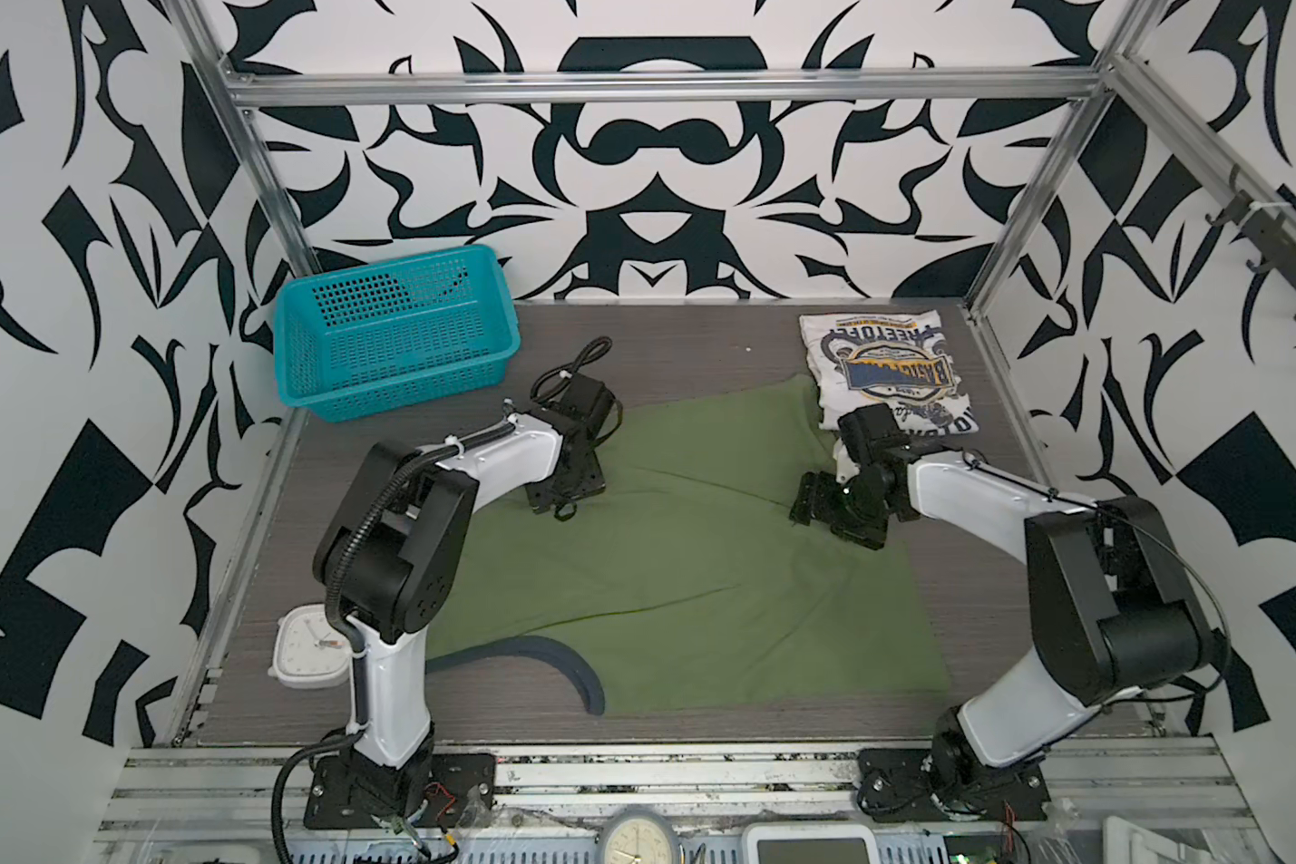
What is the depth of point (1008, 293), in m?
1.21
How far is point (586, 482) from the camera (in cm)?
89.6
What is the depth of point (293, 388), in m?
1.01
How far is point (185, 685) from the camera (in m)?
0.87
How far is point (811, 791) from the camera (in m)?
0.76
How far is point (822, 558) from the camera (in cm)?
92.3
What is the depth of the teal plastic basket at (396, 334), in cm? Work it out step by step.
True size ≈ 36.9 cm
Edge pixels: (274, 354), (518, 315)
Size in the image = √((518 - 274)² + (354 - 315)²) = 247 px
Focal length ≈ 690 px
Depth = focal length · true size / size in the image = 690 · 36.9 / 247 = 103.1 cm
